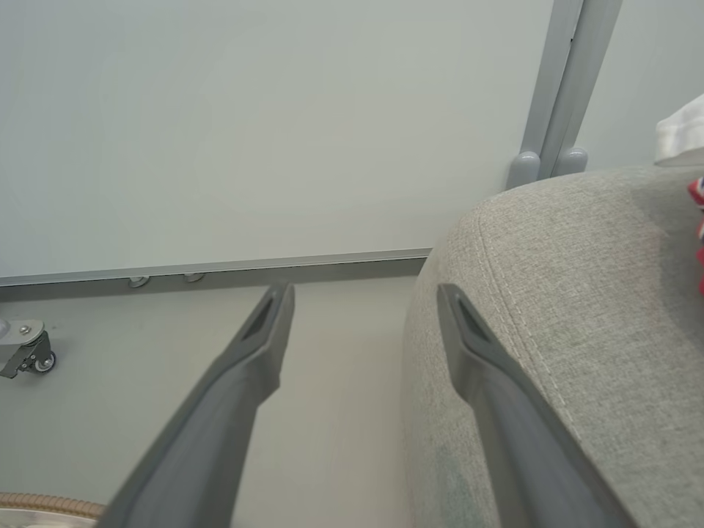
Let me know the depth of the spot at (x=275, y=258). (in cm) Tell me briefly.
59.4 centimeters.

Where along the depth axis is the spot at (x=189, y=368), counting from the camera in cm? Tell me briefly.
The depth is 53.9 centimeters.

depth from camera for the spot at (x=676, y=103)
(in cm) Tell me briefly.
Approximately 43.9 centimeters.

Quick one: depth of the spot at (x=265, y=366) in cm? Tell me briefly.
About 8.3 centimeters.

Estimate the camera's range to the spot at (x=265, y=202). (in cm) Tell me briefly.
I'd estimate 52.3 centimeters.

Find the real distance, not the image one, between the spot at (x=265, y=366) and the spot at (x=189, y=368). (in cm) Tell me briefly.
That's roughly 52.6 centimeters.

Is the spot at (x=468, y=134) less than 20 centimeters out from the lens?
no

